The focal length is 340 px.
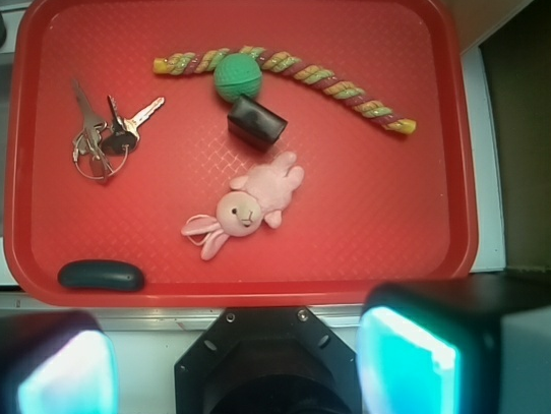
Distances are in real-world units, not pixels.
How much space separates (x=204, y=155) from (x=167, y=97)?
0.06 m

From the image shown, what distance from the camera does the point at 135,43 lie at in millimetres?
287

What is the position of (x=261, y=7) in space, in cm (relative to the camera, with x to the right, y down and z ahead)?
(-1.1, -18.2, 30.3)

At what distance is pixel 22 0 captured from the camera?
0.29m

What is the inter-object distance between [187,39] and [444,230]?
284mm

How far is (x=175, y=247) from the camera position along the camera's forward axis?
0.28 metres

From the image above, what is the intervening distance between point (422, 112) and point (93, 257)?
317 mm

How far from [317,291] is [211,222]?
0.10m

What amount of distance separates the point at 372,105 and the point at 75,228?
276 mm

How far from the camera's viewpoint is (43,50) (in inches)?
10.99

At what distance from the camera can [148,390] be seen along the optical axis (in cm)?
27.0

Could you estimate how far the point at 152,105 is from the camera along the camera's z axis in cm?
28.1

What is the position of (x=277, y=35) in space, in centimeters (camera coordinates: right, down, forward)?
(0.2, -15.5, 30.2)

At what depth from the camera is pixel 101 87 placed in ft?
0.92

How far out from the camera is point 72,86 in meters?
0.28

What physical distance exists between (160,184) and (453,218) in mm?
256

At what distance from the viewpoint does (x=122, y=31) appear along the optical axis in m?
0.29

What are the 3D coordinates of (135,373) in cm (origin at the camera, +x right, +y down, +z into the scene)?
(-11.9, 14.3, 27.0)
